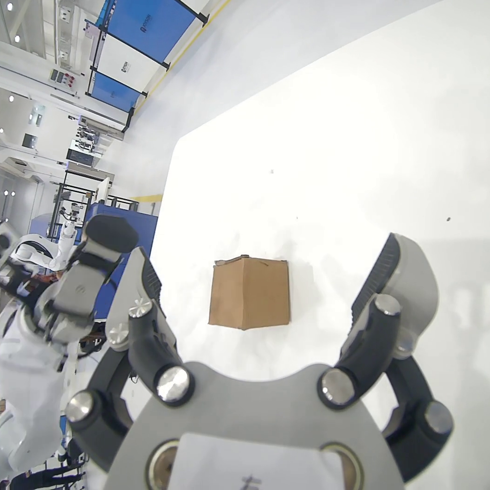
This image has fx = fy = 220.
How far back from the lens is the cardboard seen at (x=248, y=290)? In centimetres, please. 27.2 cm
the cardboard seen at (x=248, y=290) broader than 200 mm No
